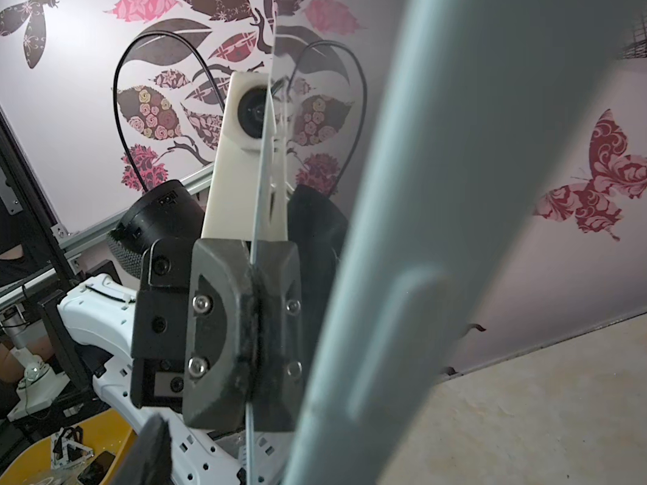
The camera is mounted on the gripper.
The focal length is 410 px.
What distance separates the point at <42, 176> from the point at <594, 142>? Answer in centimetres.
89.3 centimetres or so.
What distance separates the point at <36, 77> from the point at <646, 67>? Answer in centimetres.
93.7 centimetres or so.
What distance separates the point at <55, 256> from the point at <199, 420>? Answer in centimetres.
67.5 centimetres or so.
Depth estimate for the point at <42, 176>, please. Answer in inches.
Close to 24.8 inches.
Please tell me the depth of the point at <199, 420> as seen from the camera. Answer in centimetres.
The point at <199, 420> sits about 13.2 centimetres away.
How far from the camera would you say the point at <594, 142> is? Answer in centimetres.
About 70.7 centimetres.
